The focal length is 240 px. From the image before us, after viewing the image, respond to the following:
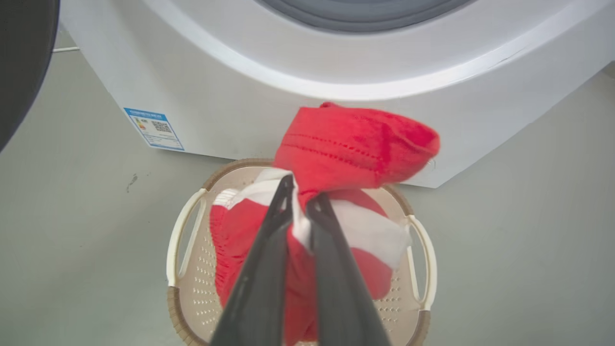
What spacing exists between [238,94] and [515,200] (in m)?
0.663

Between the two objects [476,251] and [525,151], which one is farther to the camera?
[525,151]

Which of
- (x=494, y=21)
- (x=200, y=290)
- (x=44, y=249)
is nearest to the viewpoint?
(x=494, y=21)

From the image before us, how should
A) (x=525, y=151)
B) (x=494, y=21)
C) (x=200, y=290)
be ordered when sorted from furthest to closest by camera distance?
(x=525, y=151) > (x=200, y=290) > (x=494, y=21)

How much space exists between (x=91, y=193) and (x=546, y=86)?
2.373 ft

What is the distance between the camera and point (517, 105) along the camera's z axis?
0.954ft

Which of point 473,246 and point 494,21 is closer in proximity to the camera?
point 494,21

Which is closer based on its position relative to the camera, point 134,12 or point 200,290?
point 134,12

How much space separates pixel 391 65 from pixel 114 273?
52.2 cm

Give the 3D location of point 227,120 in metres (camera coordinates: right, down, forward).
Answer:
(-0.124, -0.074, 0.376)

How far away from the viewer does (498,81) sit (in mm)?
264

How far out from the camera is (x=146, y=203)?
440mm

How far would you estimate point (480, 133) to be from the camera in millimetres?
344

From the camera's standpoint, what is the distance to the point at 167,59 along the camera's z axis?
0.285 m

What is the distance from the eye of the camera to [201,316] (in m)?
0.277

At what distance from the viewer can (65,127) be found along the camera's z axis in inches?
19.71

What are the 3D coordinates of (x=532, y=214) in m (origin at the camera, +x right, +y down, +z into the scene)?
(0.534, 0.112, 0.538)

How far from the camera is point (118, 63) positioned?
0.972 ft

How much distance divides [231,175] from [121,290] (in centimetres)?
26.5

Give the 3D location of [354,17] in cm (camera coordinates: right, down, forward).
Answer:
(5.0, -15.5, 24.1)

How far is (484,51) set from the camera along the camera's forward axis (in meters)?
0.252

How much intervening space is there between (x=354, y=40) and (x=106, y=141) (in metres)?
0.538

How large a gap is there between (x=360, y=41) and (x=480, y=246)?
484 mm
